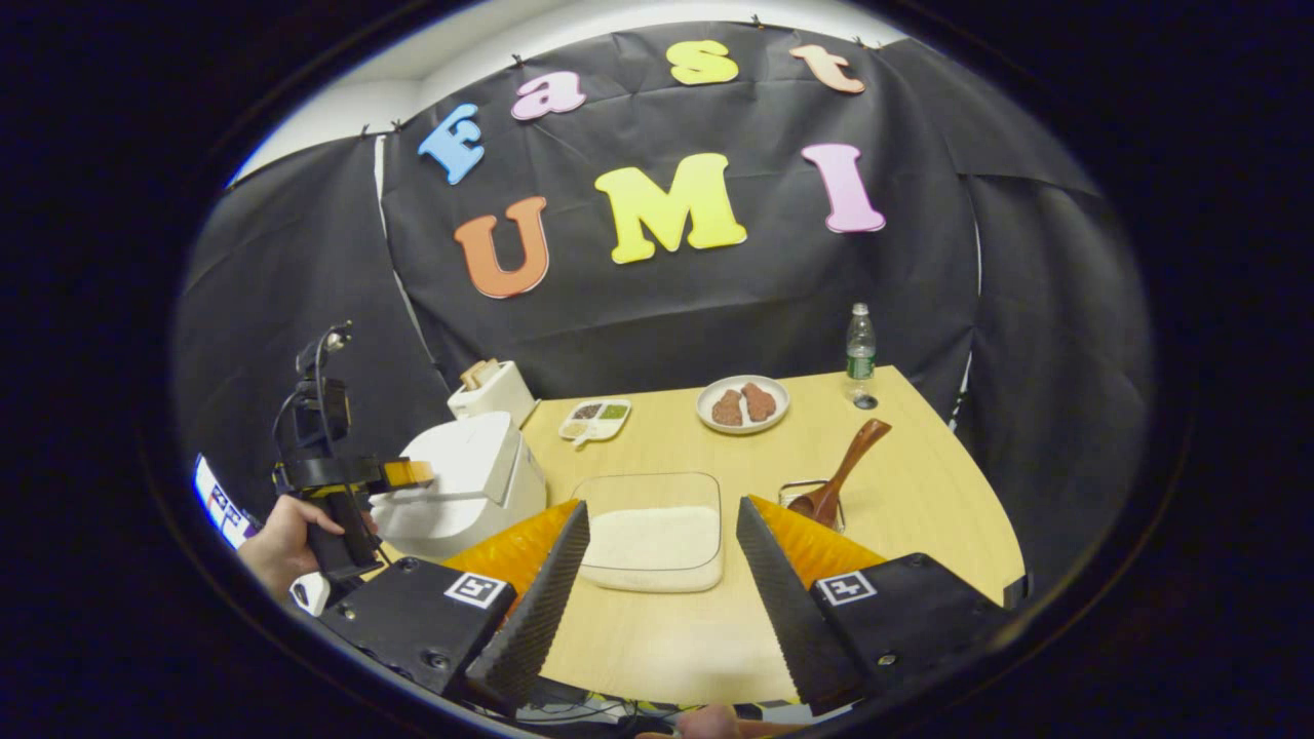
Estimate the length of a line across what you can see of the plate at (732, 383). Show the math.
Actual size ≈ 20.6 cm
Edges: (696, 404), (788, 404)
Apparent size = 788 − 696 = 92 px
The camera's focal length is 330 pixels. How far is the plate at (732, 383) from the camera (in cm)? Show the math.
Depth = focal length × actual size / apparent size = 330 × 20.6 / 92 = 73.9 cm
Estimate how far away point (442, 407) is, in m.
0.944
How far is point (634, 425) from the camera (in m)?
0.748
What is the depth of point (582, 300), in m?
0.889
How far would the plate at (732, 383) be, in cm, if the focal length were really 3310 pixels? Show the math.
Depth = focal length × actual size / apparent size = 3310 × 20.6 / 92 = 741.2 cm
